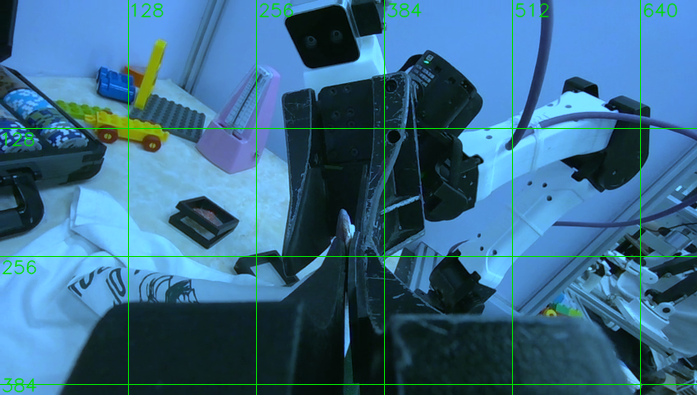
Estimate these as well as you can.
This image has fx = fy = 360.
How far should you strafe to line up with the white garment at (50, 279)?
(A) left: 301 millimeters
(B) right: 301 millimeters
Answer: A
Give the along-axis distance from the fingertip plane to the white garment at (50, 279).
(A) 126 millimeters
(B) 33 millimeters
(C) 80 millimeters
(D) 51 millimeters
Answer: C
